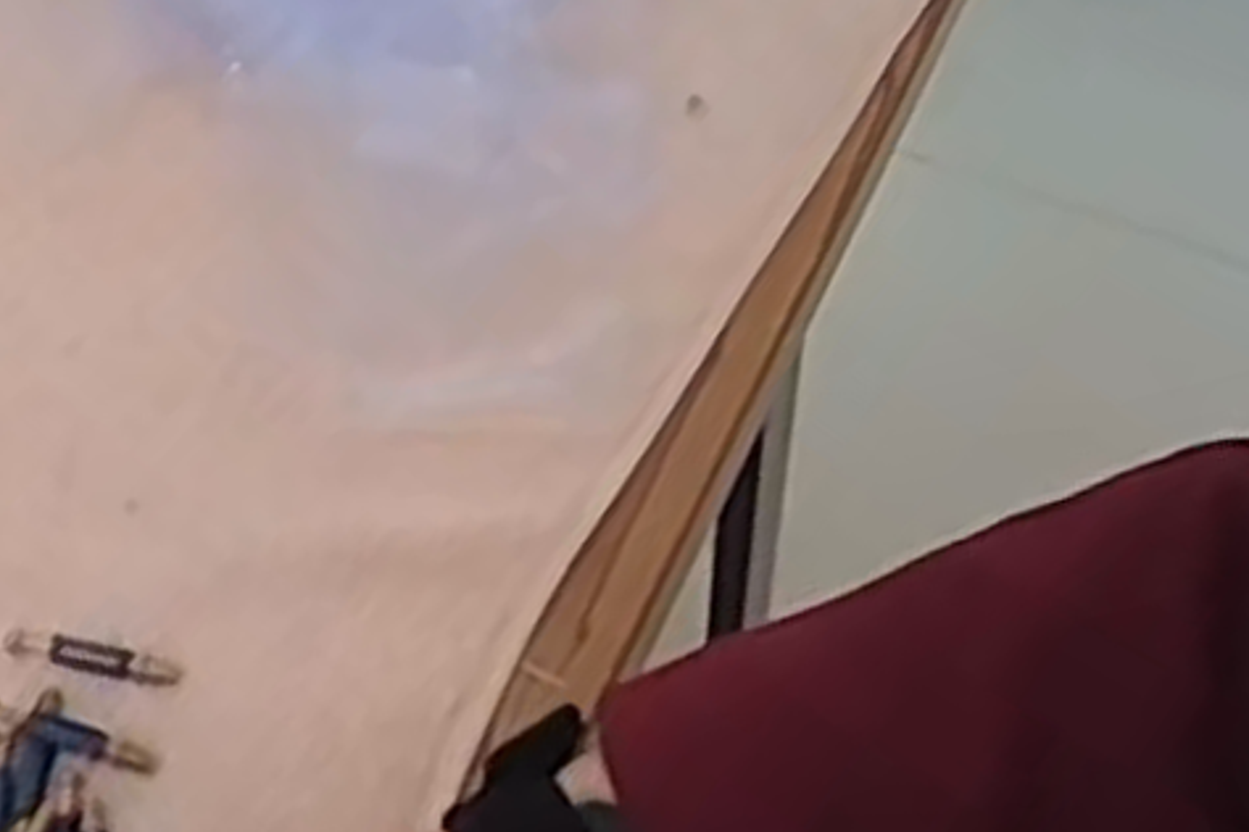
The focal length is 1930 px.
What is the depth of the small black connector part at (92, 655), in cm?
44.3
